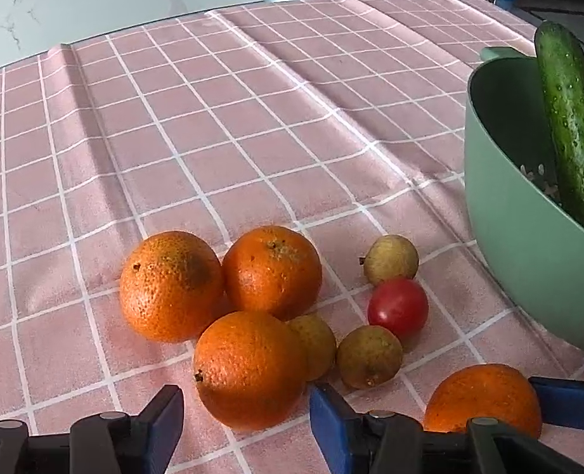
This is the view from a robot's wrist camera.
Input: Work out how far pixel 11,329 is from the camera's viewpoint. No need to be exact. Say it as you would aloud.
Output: One hundred ninety-two millimetres
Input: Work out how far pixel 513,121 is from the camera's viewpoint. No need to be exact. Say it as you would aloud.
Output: Two hundred seventy-two millimetres
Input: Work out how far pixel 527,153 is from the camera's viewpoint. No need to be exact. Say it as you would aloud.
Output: Two hundred eighty-eight millimetres
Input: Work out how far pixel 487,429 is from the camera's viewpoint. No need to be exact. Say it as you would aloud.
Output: Eighty-nine millimetres
